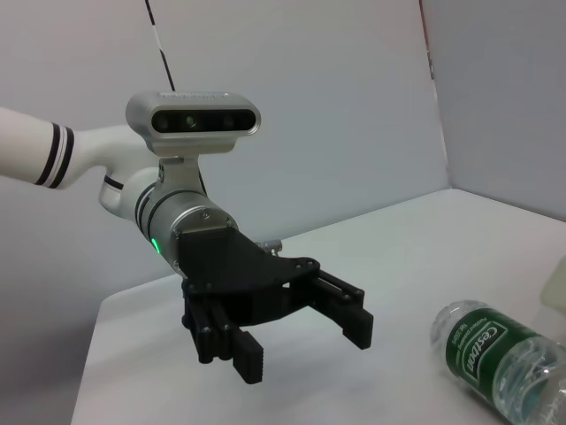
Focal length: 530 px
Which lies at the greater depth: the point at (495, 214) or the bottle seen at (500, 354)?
point at (495, 214)

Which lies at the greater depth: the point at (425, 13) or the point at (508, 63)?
point at (425, 13)

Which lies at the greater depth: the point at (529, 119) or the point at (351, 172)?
point at (351, 172)

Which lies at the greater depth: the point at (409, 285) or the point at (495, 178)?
point at (495, 178)

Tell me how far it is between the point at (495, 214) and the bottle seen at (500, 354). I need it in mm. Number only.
426

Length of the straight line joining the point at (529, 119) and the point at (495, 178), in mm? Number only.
127

